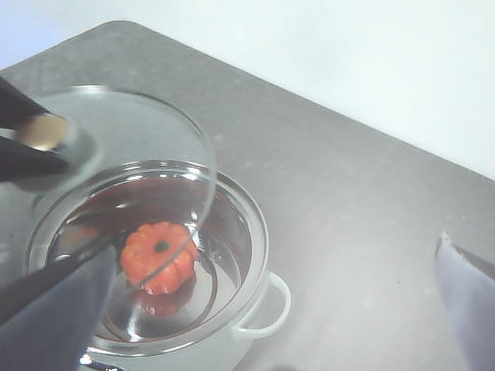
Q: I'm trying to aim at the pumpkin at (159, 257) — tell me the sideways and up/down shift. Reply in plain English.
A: Shift 12.5 cm to the left and 20.2 cm down.
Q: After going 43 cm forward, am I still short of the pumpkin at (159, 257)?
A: Nope.
